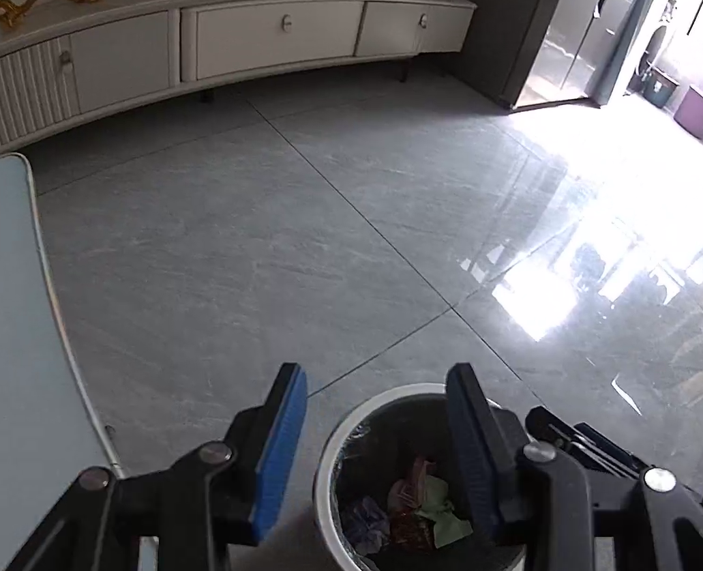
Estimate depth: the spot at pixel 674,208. 1.438 metres
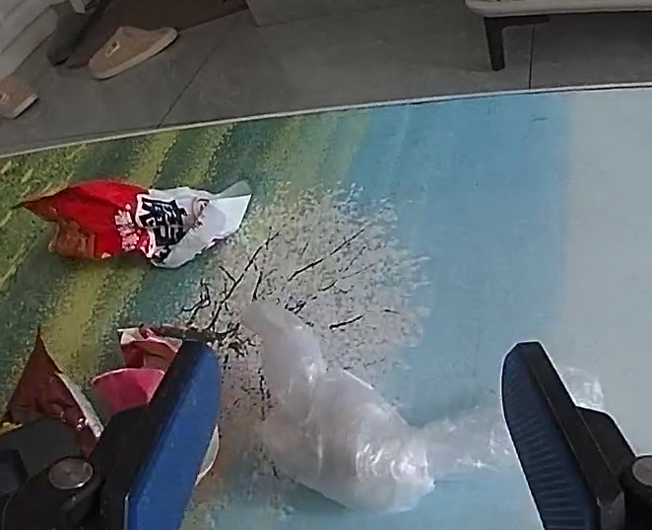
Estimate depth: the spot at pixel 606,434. 0.085 metres
